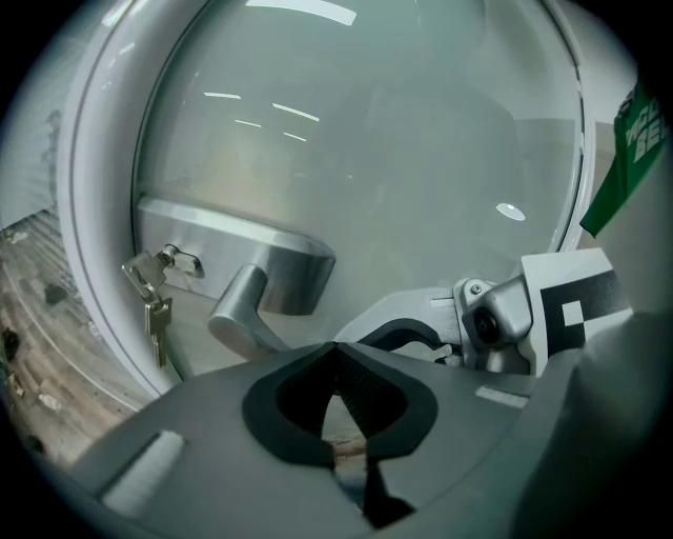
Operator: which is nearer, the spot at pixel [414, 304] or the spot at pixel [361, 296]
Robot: the spot at pixel [414, 304]
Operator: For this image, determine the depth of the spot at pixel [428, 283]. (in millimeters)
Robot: 165 mm
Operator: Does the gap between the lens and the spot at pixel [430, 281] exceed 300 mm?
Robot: no
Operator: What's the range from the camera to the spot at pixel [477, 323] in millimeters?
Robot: 67 mm
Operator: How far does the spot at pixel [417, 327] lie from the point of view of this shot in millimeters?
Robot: 99 mm
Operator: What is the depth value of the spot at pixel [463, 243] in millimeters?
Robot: 151 mm
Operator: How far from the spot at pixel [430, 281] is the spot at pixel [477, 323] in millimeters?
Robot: 102 mm
